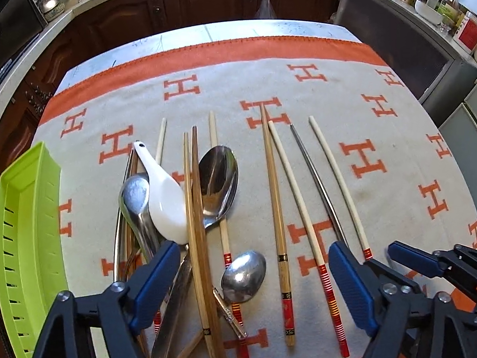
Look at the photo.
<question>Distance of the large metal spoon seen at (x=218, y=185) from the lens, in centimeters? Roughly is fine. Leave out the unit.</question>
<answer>17</answer>
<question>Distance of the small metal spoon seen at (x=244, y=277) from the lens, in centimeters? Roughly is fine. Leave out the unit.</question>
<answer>15</answer>
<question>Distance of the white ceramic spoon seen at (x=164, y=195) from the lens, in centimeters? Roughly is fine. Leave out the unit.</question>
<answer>16</answer>
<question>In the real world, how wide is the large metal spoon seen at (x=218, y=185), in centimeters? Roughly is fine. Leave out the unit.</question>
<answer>3</answer>
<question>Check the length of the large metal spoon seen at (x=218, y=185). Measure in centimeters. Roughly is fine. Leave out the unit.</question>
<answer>6</answer>
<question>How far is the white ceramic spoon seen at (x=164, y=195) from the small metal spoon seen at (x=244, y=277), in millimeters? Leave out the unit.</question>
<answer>89</answer>
